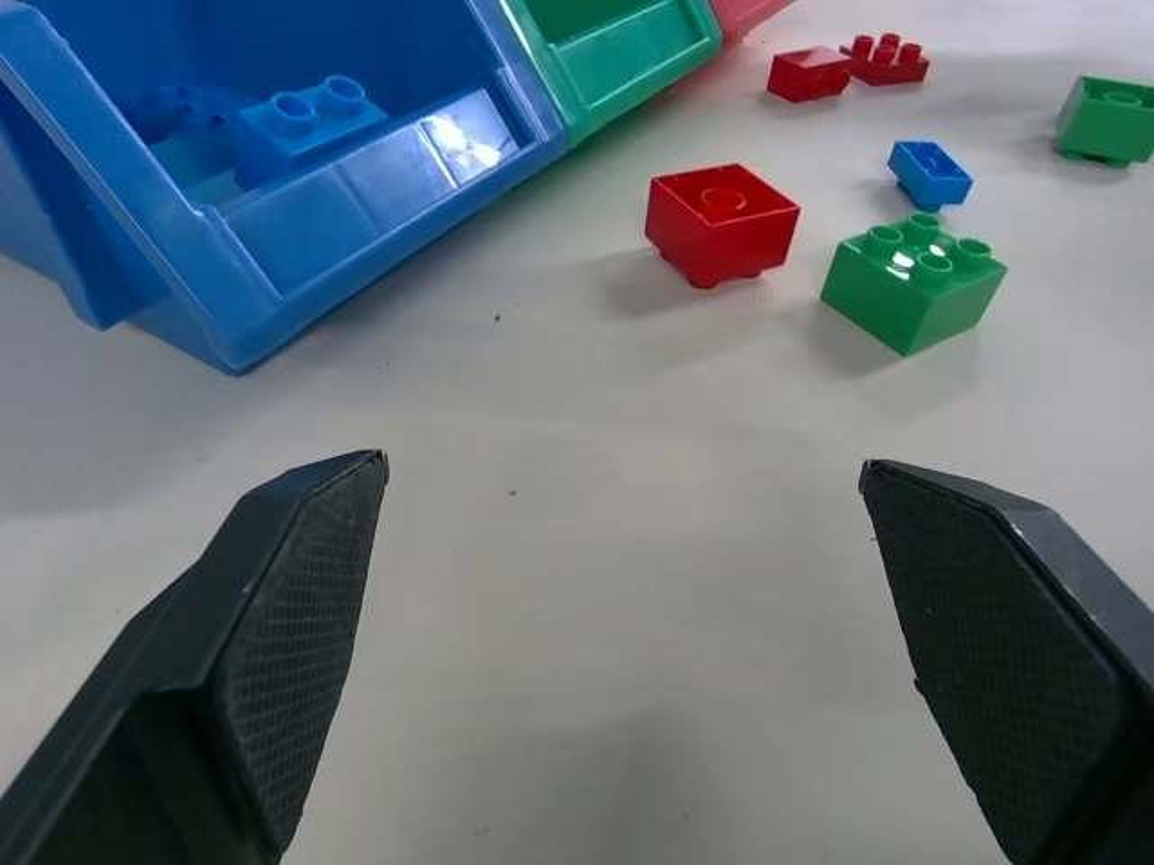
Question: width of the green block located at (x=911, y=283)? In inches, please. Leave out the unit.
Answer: 1.8

